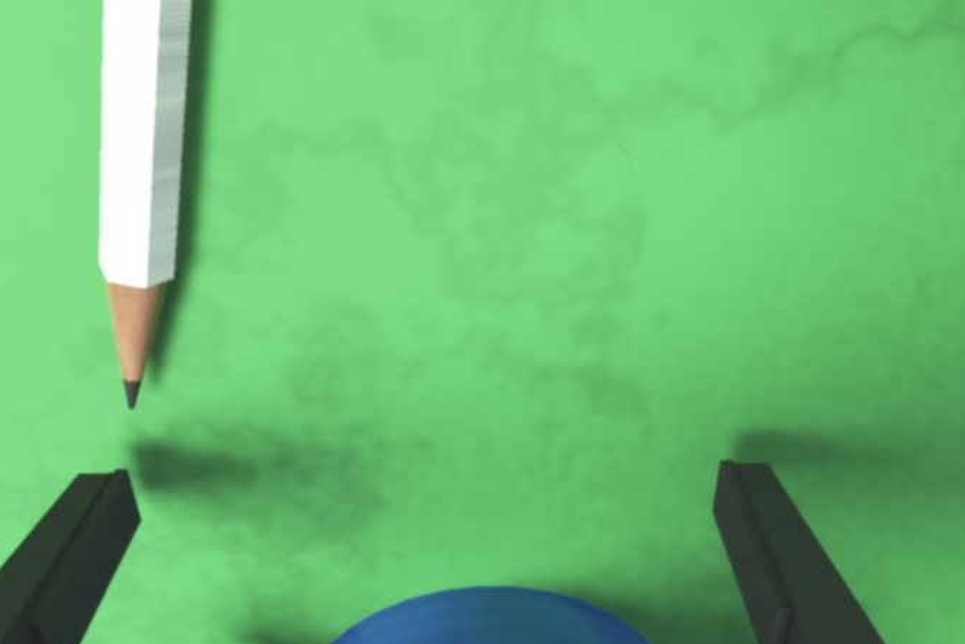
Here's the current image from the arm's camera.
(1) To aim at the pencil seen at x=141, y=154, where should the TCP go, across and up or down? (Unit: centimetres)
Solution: left by 3.4 centimetres, then up by 5.6 centimetres
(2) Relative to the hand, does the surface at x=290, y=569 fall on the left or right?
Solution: left
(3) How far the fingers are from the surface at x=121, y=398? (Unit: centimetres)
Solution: approx. 5.1 centimetres
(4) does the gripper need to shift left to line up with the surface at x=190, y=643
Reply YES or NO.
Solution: YES
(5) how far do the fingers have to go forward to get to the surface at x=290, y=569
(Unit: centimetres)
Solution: approx. 0.8 centimetres
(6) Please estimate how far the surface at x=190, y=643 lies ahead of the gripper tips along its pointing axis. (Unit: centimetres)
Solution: approx. 0.7 centimetres
